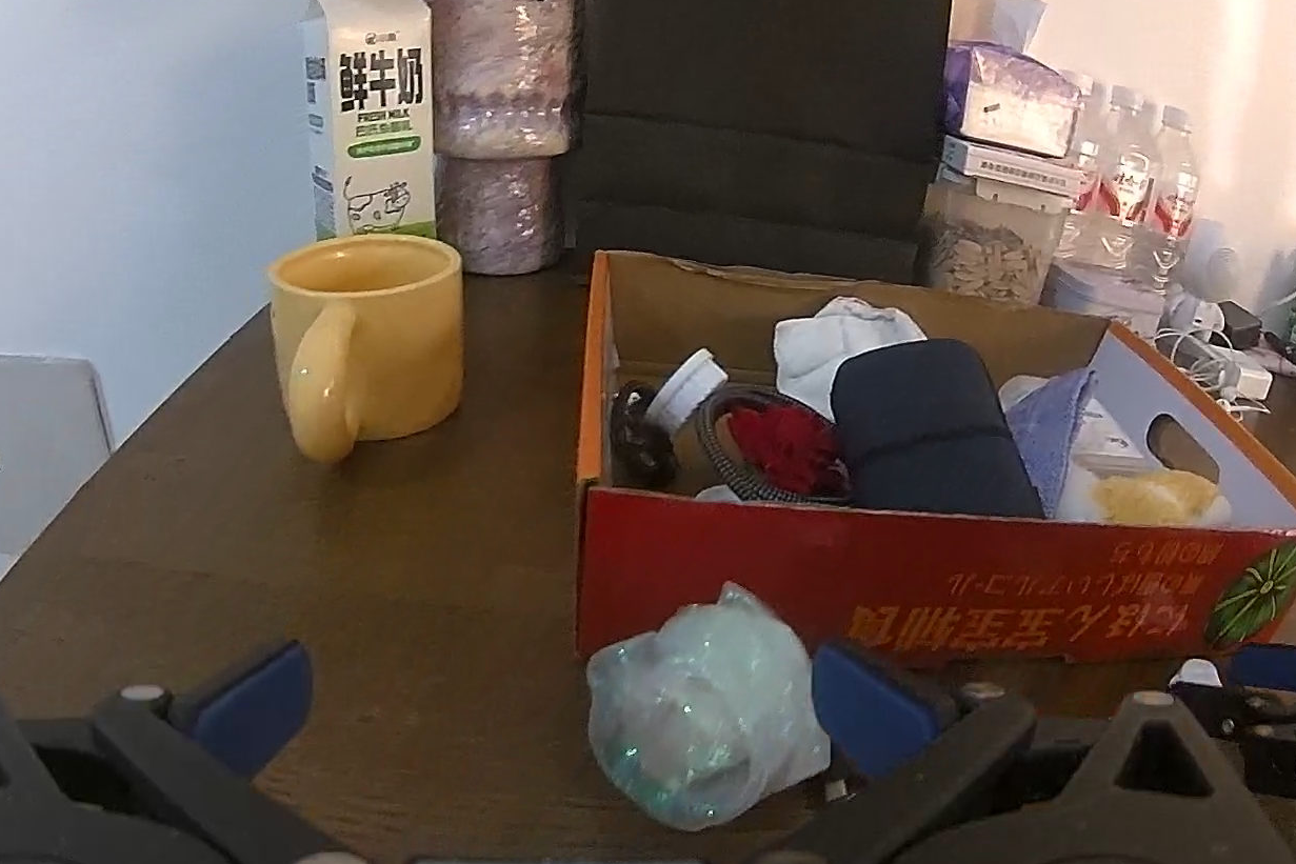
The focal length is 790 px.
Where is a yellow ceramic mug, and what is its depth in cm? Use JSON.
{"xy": [367, 312], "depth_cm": 33.6}
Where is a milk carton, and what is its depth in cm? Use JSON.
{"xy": [367, 22], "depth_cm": 44.6}
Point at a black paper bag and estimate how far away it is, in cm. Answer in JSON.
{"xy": [771, 18], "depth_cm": 47.2}
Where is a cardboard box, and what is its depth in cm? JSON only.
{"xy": [923, 587], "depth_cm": 22.8}
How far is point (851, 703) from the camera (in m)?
0.12
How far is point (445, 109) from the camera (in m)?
0.52
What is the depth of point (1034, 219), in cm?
50.4
